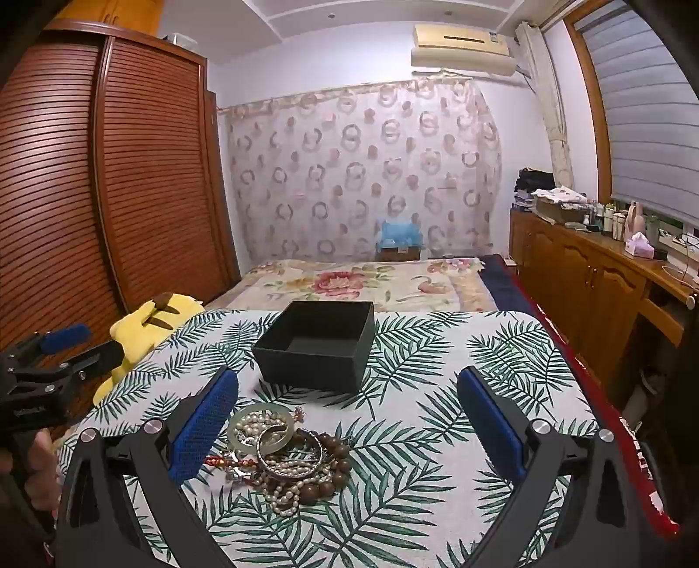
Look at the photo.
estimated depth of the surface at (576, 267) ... 1.08 metres
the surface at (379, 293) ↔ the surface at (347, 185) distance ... 1.24 metres
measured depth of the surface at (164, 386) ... 0.32 metres
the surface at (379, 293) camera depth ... 1.22 metres
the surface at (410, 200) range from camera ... 2.06 metres
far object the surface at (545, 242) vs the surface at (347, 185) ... The surface at (347, 185)
